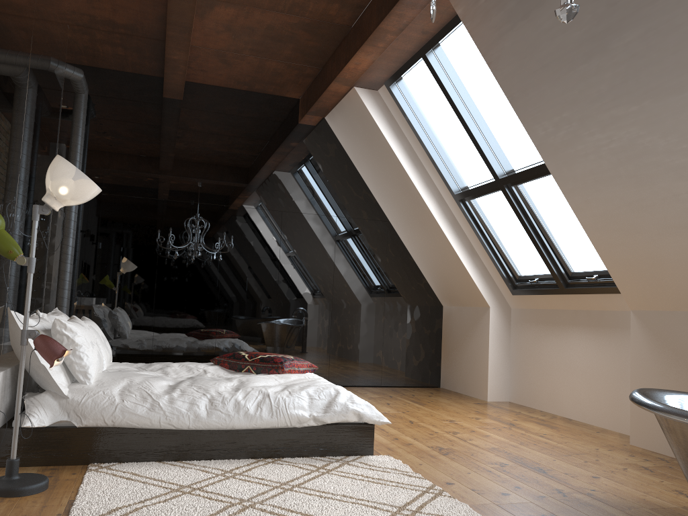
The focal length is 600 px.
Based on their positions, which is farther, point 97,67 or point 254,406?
point 97,67

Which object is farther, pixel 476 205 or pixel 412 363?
pixel 412 363

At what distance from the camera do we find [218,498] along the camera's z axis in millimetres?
2735

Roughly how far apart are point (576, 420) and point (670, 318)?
1598mm

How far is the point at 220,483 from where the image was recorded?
9.69 ft

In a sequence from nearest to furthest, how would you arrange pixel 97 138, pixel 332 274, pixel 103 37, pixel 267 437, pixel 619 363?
pixel 267 437, pixel 619 363, pixel 103 37, pixel 97 138, pixel 332 274

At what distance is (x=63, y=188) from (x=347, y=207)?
456 centimetres

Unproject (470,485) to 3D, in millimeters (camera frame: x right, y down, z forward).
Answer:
(674, 1210, 3170)

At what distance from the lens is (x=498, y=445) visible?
4182 mm

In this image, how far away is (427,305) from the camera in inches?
291

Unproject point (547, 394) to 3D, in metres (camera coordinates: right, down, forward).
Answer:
(1.98, 1.33, 5.81)

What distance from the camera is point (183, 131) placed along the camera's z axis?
21.8 ft

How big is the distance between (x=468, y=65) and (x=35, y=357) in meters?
3.81

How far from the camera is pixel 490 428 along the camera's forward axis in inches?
190

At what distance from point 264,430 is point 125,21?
390 centimetres

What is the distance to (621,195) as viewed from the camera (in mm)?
3940

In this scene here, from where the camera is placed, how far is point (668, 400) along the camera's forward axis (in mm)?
2753

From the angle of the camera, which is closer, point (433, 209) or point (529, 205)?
point (529, 205)

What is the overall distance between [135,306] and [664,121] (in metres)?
5.18

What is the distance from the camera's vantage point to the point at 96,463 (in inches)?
127

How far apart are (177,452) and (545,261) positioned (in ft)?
11.9

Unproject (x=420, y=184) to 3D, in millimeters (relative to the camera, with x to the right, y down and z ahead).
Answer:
(802, -774, 6265)

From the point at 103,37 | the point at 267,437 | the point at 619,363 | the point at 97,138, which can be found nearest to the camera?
the point at 267,437
